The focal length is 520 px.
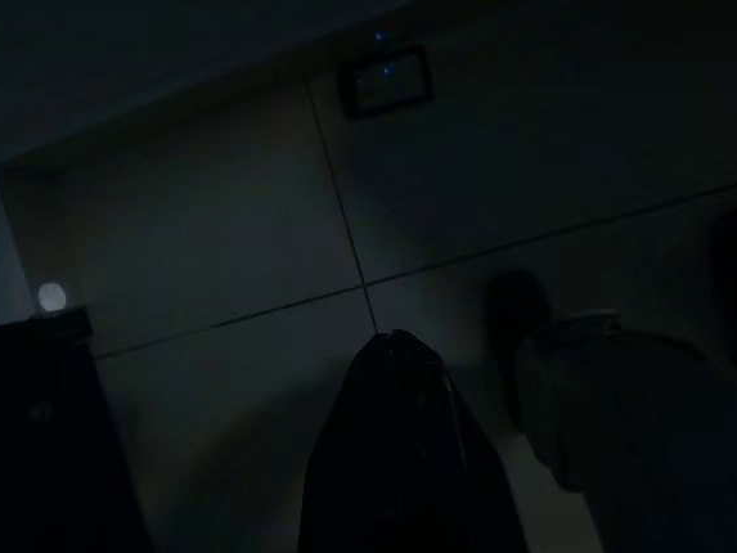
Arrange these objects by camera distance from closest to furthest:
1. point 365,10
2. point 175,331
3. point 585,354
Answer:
point 585,354 → point 365,10 → point 175,331

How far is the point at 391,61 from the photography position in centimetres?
61.9

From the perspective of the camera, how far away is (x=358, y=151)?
638 mm

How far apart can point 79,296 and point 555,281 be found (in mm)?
640

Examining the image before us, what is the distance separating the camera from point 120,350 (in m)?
0.73

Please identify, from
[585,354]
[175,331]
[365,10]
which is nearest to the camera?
[585,354]

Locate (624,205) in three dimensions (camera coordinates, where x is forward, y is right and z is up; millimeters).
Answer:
(597, 292, 82)

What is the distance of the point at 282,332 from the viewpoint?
0.68 meters

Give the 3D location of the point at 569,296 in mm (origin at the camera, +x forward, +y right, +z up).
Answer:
(615, 236, -24)

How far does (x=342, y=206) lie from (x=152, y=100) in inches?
9.93

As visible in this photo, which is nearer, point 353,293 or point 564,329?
point 564,329

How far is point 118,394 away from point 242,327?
0.733 feet

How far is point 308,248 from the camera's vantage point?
0.66 m

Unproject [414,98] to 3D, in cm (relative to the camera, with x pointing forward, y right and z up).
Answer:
(62.0, 5.5, 21.2)

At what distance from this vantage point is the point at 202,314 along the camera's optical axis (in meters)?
0.70

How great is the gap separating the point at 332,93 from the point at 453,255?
0.25 meters

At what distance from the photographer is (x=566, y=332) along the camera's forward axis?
299 mm

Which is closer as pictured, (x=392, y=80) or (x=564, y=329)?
(x=564, y=329)

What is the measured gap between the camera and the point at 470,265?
0.63 meters

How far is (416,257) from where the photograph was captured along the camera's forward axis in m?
0.64

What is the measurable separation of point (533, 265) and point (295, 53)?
36.3cm

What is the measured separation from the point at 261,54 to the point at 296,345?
0.35 metres

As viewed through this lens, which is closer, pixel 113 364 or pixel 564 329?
pixel 564 329
